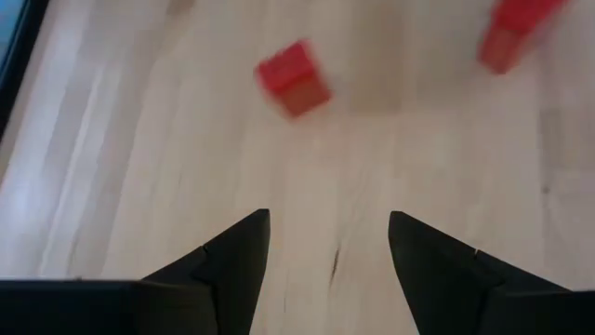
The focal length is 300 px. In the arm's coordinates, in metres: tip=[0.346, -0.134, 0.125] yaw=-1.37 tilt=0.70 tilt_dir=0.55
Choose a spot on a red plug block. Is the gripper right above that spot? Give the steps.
Red plug block: pixel (288, 73)
Spot straight below the gripper: (362, 244)
Offset right in the picture ≈ -0.041 m
Offset up in the picture ≈ 0.122 m
Picture right, in the arm's axes = (cos(yaw), sin(yaw)) = (cos(-1.37), sin(-1.37)) = (0.199, -0.980)
Picture up, in the arm's axes = (-sin(yaw), cos(yaw)) = (0.980, 0.199)
Move = offset right × picture right + offset up × picture up = -0.041 × (0.199, -0.980) + 0.122 × (0.980, 0.199) = (0.111, 0.064) m
Goal = tip + move = (0.346, -0.134) + (0.111, 0.064) = (0.457, -0.070) m
Distance to move = √(0.111² + 0.064²) = 0.128 m
Lined up (within 0.02 m)? 0.128 ≥ 0.02, so no
